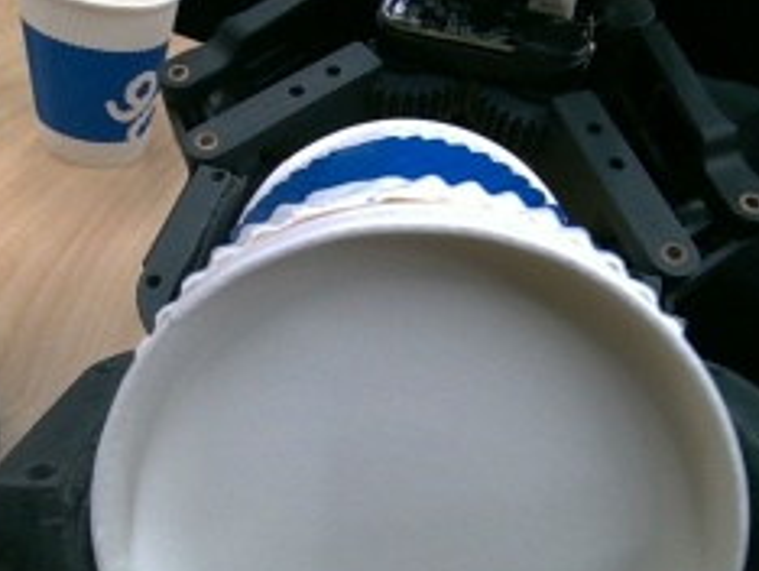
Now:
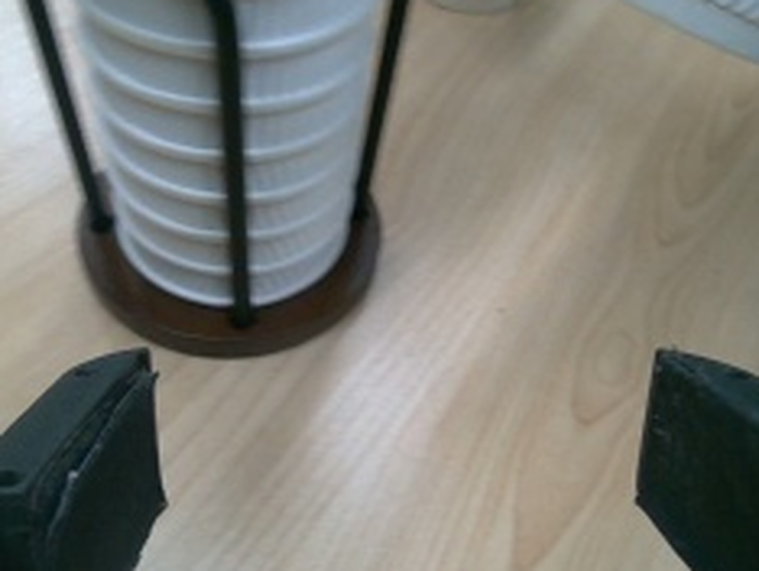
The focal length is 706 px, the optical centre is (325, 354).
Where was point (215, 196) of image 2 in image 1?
out of view
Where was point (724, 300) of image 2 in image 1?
hidden
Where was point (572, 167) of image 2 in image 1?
hidden
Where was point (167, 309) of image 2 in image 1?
out of view
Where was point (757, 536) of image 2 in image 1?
on the gripper
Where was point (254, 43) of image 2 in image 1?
out of view
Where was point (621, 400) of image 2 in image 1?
hidden
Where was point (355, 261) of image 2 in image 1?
out of view
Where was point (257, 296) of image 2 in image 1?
out of view
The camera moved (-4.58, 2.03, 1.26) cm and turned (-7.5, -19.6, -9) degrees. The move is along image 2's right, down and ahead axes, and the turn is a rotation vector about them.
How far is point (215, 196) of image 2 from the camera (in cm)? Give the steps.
Match in image 1: out of view, so can't triangulate
Depth by eye: about 18.9 cm
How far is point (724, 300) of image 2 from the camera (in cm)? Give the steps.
Match in image 1: hidden, so can't triangulate
Depth by eye: about 26.7 cm
